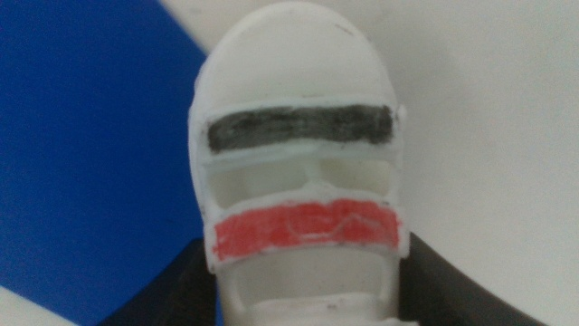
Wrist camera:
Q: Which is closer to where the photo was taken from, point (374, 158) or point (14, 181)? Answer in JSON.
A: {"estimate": "point (374, 158)"}
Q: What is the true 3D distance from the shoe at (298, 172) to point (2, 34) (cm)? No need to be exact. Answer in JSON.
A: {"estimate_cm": 10}
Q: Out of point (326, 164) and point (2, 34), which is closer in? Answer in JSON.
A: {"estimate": "point (326, 164)"}
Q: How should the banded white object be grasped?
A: Gently, by its two sides.
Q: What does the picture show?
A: A blurry close-up of a white, round-ended object like a sandal with a black band and a red band, over a pale surface with a blue area on the left.
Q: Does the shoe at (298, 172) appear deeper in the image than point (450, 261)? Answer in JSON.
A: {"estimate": false}
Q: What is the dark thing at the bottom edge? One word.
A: Gripper
